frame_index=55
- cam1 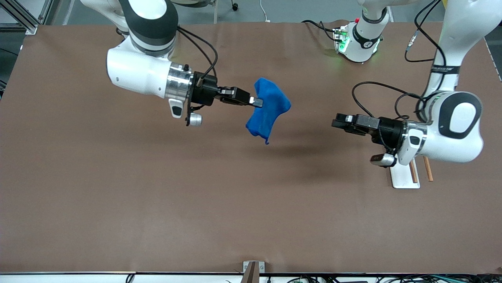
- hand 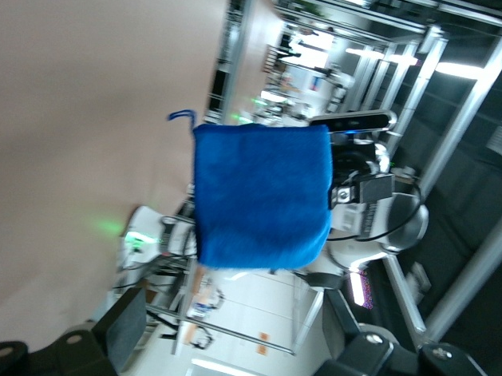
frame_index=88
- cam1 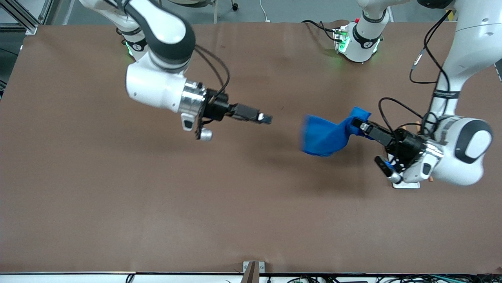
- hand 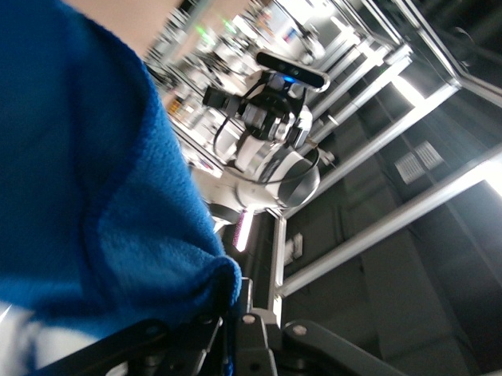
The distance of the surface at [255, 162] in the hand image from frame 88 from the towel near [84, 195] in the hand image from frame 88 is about 36 cm.
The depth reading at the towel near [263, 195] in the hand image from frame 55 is 20 cm.
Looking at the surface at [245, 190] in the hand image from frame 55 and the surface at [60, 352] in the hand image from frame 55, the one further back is the surface at [245, 190] in the hand image from frame 55.
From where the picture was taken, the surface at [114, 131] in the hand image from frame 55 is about 77 cm away.
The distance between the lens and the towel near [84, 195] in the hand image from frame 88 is 12 cm.
